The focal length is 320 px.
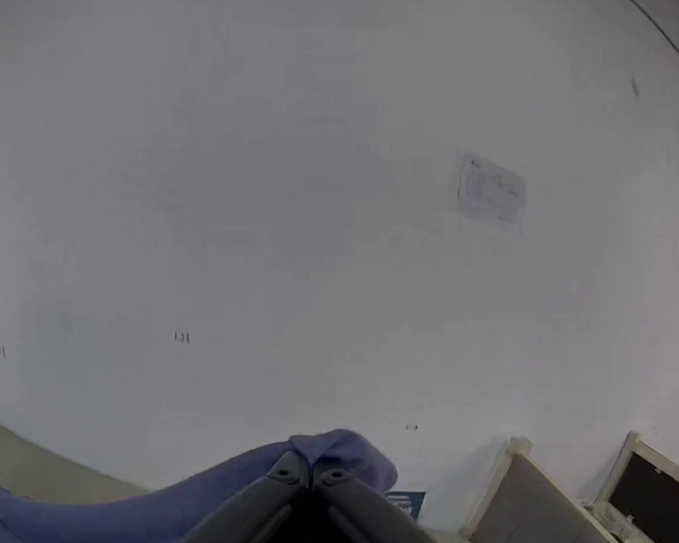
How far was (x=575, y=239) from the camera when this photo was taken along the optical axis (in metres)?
0.817

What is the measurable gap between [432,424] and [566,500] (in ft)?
1.360

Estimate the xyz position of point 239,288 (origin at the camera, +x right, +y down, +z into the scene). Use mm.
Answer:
(-221, 35, 692)

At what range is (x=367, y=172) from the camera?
28.45 inches

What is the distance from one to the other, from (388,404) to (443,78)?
85.6 cm

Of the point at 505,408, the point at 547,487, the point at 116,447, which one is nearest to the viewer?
the point at 547,487

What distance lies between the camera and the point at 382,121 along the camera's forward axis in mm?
722

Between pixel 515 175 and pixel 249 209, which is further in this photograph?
pixel 515 175

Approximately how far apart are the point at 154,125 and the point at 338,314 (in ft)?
2.094

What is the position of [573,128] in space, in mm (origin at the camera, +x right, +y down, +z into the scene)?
(742, -475, 799)

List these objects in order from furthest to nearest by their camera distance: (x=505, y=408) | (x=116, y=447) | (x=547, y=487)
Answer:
(x=505, y=408) > (x=116, y=447) > (x=547, y=487)

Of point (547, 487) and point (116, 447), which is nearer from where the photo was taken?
point (547, 487)

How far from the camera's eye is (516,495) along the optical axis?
640 millimetres

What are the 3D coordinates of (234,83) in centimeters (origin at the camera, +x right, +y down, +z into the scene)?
(-23.9, -45.7, 67.0)

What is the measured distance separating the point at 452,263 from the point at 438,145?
29.1 cm

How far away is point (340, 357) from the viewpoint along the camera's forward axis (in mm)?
731

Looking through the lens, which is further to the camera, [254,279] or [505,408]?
[505,408]

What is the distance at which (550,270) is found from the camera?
31.74 inches

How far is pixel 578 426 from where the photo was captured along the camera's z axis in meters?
0.854

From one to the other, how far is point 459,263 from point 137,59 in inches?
39.00

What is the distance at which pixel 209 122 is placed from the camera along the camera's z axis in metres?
0.667

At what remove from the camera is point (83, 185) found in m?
0.626

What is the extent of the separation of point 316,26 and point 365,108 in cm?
27.2
